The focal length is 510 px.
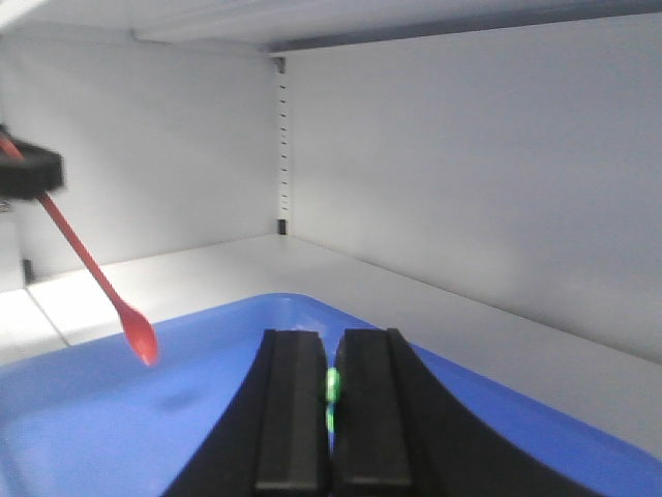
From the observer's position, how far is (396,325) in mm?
478

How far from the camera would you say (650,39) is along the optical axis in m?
0.395

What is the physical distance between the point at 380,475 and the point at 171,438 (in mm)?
264

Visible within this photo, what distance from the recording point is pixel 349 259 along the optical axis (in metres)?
0.674

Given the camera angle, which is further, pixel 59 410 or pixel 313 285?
pixel 313 285

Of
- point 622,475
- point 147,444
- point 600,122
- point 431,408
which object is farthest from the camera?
point 600,122

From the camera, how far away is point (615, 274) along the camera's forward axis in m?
0.439

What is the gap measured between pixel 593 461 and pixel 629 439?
0.261 ft

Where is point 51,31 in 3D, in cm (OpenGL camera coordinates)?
(-28.3, 20.3, -53.1)

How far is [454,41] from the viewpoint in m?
0.522

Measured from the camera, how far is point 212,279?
0.589m

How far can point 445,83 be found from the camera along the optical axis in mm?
537

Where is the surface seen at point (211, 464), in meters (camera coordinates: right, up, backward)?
(-0.017, -0.033, -0.074)

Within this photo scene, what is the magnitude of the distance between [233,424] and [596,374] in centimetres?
39.6

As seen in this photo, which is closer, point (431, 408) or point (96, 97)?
point (431, 408)

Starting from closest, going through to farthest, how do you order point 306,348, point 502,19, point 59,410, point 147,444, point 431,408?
point 431,408 < point 306,348 < point 147,444 < point 59,410 < point 502,19

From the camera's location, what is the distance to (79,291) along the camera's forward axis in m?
0.544

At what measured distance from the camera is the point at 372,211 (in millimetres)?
645

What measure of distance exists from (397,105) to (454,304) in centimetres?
23.4

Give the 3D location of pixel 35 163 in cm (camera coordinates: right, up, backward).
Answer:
(-16.8, 3.9, -29.8)

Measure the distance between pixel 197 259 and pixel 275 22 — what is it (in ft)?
1.016

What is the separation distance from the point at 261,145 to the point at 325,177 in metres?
0.112

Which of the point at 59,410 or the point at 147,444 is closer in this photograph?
the point at 147,444
